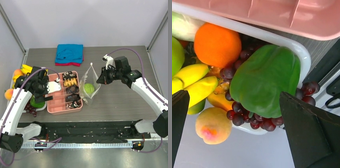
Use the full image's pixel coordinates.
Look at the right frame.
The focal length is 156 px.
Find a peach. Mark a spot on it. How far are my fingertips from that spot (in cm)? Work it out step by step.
Where the fingertips would meet: pixel (233, 92), depth ≈ 14.9 cm
Peach: pixel (213, 125), depth ≈ 30.2 cm
Forward = object depth − fingertip depth = 30.2 − 14.9 = 15.3 cm
Right of the fingertips ≈ -4.2 cm
Down from the fingertips ≈ 8.2 cm
Distance = √(forward² + right² + down²) = √(15.3² + (-4.2)² + 8.2²) = 17.9 cm
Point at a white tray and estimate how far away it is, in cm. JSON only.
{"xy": [238, 26], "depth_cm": 20.0}
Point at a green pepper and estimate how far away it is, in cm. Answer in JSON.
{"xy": [264, 78], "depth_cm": 17.4}
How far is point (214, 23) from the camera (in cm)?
20.9
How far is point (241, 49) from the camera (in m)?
0.240
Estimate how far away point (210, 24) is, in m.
0.220
